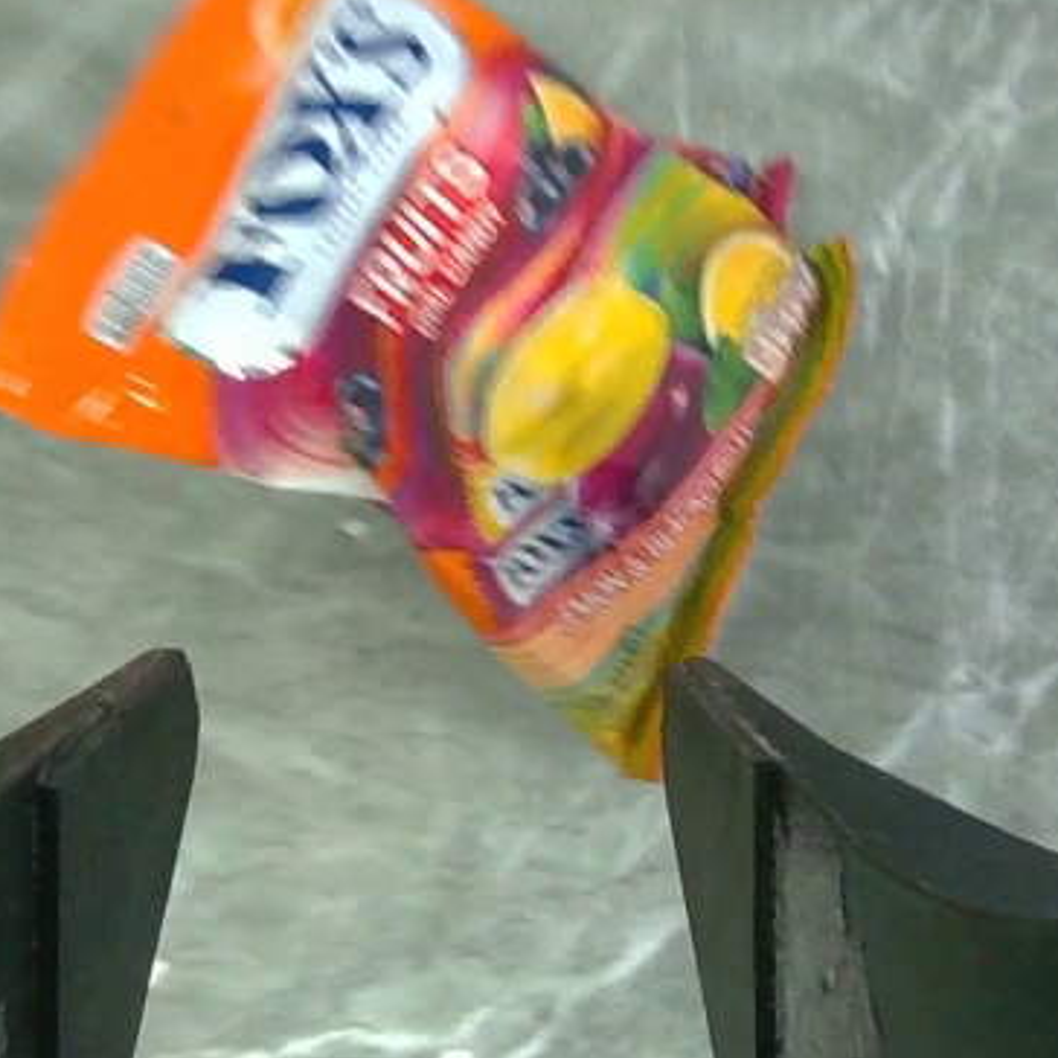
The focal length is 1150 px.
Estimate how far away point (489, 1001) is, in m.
0.281
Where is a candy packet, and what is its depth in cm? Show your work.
Location: (356, 254)
Edges: (112, 119), (762, 493)
Size in pixels = sqrt((762 - 112)**2 + (493 - 119)**2) = 750 px
Physical size ~ 16.0 cm
Distance from the camera = focal length * physical size / size in pixels = 1150 * 16.0 / 750 = 24.5 cm
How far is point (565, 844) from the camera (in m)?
0.291
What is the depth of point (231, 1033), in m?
0.264
